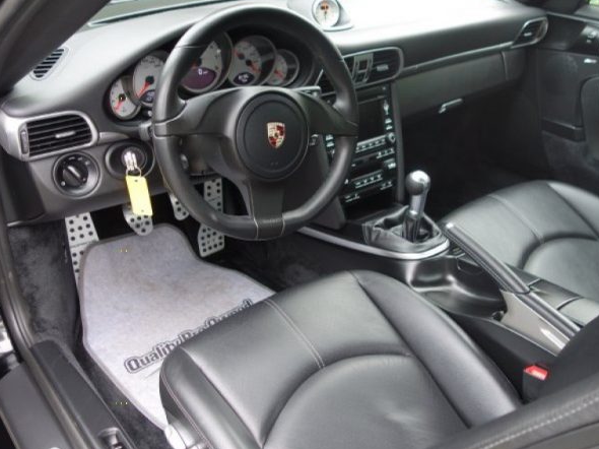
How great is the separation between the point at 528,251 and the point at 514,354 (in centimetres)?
42

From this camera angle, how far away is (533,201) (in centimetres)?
191

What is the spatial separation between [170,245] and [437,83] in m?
1.13

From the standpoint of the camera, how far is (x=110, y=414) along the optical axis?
4.79 ft

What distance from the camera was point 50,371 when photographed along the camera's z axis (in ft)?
5.12

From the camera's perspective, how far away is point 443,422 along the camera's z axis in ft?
4.04

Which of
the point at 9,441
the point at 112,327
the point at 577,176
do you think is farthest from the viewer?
the point at 577,176

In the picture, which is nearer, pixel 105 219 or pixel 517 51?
pixel 105 219

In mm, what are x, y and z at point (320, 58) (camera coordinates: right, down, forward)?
(52, -413, 1551)

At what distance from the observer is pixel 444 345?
1362 millimetres

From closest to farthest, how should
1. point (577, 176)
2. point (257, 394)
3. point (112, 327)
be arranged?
point (257, 394)
point (112, 327)
point (577, 176)

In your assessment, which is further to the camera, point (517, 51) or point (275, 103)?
point (517, 51)

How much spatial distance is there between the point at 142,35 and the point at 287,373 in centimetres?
90

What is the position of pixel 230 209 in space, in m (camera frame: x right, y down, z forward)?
(-0.24, -0.05, 2.20)

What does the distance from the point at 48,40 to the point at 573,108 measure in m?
1.96

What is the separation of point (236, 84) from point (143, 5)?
0.35m

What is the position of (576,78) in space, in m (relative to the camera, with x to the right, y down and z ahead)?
(1.06, -0.56, 2.37)

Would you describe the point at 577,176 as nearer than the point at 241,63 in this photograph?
No

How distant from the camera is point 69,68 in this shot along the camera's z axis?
151 centimetres

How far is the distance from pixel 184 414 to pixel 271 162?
23.7 inches

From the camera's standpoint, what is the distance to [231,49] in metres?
1.56

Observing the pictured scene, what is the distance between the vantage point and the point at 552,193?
1962 millimetres

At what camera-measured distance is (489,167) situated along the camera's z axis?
2.84m
